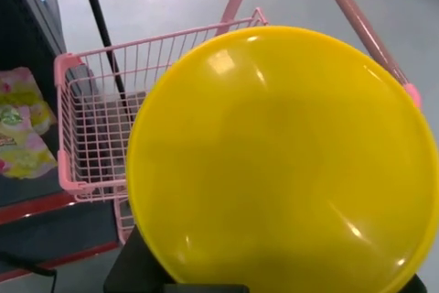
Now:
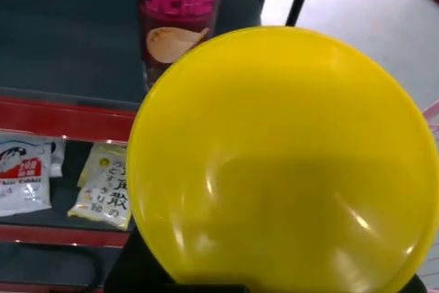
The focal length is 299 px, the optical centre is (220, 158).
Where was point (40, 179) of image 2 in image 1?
out of view
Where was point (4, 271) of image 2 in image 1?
out of view
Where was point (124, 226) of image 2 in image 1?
out of view
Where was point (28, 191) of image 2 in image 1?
out of view
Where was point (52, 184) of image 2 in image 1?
out of view
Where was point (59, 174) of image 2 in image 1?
out of view
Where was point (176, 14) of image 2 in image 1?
out of view
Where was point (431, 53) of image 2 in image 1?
out of view
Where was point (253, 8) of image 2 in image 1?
out of view
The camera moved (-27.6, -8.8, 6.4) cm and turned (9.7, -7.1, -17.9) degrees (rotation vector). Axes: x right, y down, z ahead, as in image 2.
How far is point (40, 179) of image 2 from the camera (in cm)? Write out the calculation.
Match in image 1: out of view, so can't triangulate
Estimated depth ≈ 65.9 cm
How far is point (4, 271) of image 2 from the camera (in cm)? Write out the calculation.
Match in image 1: out of view, so can't triangulate
Estimated depth ≈ 94.5 cm
